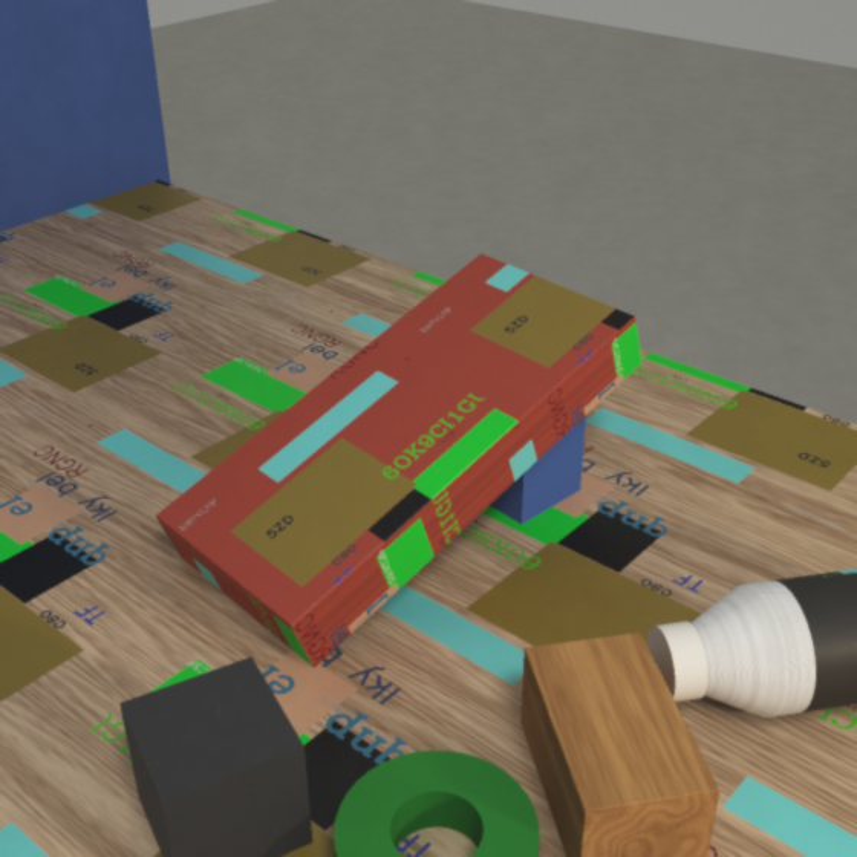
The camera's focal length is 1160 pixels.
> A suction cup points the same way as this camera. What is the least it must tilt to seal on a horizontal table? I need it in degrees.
58
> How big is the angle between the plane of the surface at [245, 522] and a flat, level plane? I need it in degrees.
18
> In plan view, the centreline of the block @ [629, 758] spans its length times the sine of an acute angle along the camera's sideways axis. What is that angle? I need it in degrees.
10
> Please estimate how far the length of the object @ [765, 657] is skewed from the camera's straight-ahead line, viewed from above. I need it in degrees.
79
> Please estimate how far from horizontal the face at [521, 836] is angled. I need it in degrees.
0
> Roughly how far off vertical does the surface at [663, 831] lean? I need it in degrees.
0
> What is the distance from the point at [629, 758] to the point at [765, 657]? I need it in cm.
7.7
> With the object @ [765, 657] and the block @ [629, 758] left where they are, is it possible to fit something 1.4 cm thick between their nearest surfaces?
No.
